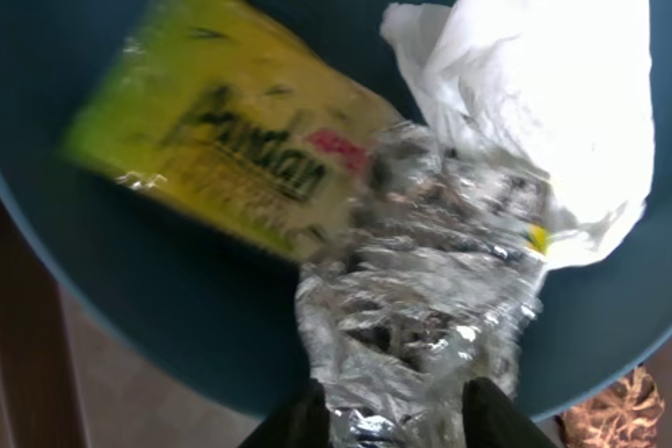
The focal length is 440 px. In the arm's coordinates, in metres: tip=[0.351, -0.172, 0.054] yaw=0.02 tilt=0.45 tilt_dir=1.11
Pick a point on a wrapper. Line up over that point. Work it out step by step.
Wrapper: at (417, 293)
Spot straight below the gripper: (391, 401)
Offset right in the image ≈ 0.008 m
Offset up in the image ≈ 0.022 m
Image right, in the arm's axes = (cos(yaw), sin(yaw)) = (cos(0.02), sin(0.02)) = (1.000, 0.020)
Image up, in the arm's axes = (-sin(yaw), cos(yaw)) = (-0.020, 1.000)
Move = offset right · image right + offset up · image up = 0.008 · (1.000, 0.020) + 0.022 · (-0.020, 1.000) = (0.008, 0.022) m
Goal = tip + move = (0.351, -0.172) + (0.008, 0.022) = (0.359, -0.150) m
Distance to move = √(0.008² + 0.022²) = 0.023 m
Lined up before moving (within 0.02 m)? 0.023 ≥ 0.02, so no
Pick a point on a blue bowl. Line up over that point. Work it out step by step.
Blue bowl: at (185, 293)
Spot straight below the gripper: (391, 401)
Offset right in the image ≈ -0.048 m
Offset up in the image ≈ 0.020 m
Image right, in the arm's axes = (cos(yaw), sin(yaw)) = (cos(0.02), sin(0.02)) = (1.000, 0.020)
Image up, in the arm's axes = (-sin(yaw), cos(yaw)) = (-0.020, 1.000)
Move = offset right · image right + offset up · image up = -0.048 · (1.000, 0.020) + 0.020 · (-0.020, 1.000) = (-0.048, 0.019) m
Goal = tip + move = (0.351, -0.172) + (-0.048, 0.019) = (0.303, -0.153) m
Distance to move = √((-0.048)² + 0.019²) = 0.052 m
Lined up before moving (within 0.02 m)? 0.052 ≥ 0.02, so no
